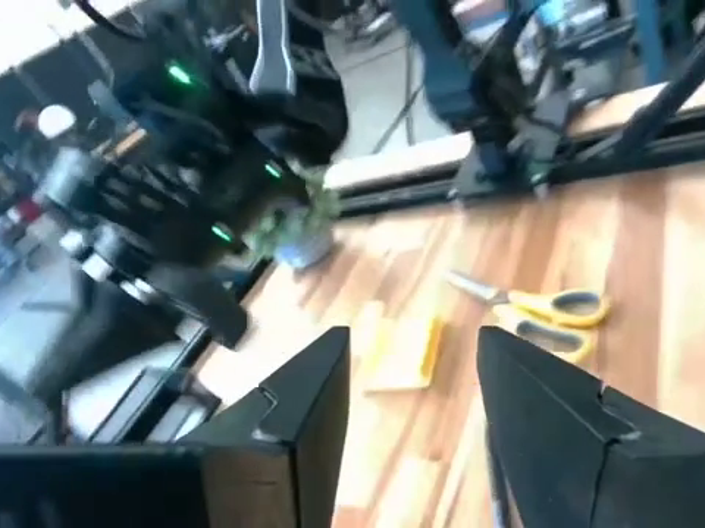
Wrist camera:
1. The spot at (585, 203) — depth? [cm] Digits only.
51.4
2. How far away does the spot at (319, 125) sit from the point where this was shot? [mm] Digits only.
282
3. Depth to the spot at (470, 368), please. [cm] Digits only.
42.3
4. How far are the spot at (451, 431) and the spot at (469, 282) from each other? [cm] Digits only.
17.6
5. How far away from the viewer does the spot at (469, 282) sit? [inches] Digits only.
20.0
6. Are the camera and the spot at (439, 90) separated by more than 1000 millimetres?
nope
